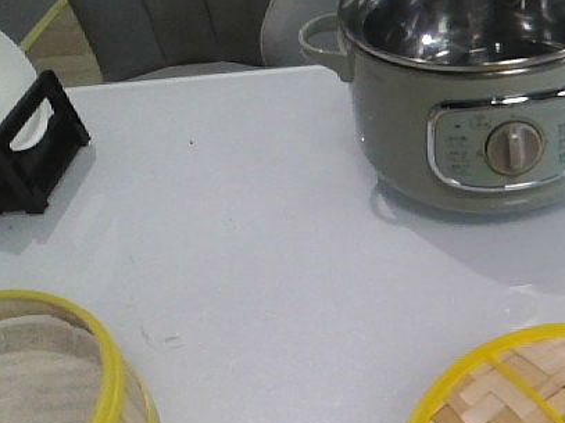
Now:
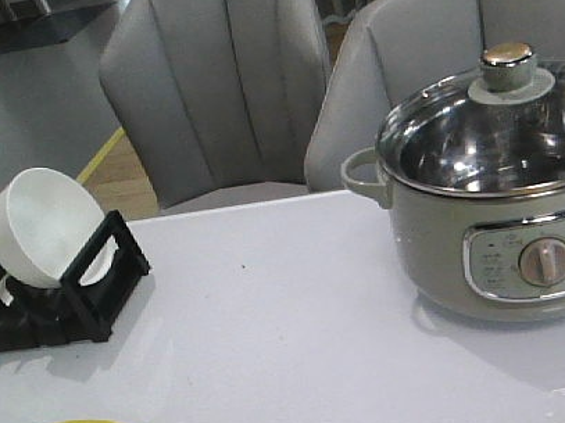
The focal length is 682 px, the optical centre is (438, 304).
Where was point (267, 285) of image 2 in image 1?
[217, 163]
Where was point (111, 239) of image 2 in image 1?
[46, 102]
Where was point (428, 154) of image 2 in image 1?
[395, 25]
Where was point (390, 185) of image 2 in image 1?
[352, 54]
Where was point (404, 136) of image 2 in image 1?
[370, 2]
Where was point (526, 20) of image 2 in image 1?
out of view
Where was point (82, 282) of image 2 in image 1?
[13, 146]
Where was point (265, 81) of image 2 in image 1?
out of view
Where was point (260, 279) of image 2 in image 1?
[209, 157]
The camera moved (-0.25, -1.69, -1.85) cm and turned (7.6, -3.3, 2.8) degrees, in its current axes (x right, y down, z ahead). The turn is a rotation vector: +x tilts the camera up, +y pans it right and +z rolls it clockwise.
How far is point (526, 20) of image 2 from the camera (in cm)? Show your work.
Same point in image 1: out of view, so can't triangulate
Depth ~ 86.9 cm
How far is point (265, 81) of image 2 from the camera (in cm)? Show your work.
Same point in image 1: out of view, so can't triangulate
Depth ~ 135.6 cm
